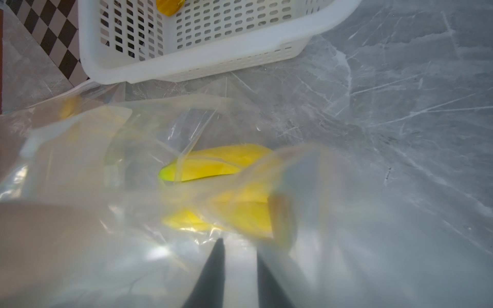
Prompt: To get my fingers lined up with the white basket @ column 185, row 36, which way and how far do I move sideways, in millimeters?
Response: 88 to the left

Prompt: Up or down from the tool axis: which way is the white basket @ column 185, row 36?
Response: up

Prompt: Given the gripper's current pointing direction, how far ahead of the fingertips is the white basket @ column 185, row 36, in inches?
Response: 9.7

